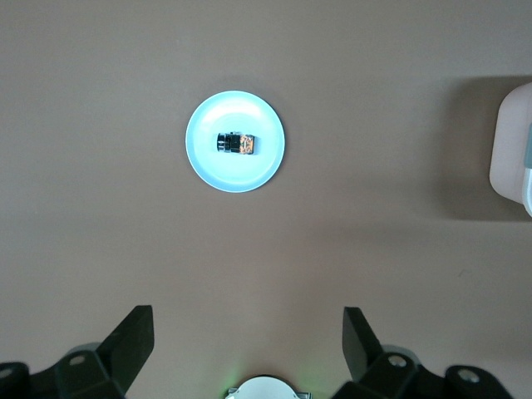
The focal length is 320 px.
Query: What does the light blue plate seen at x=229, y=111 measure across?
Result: approximately 18.5cm
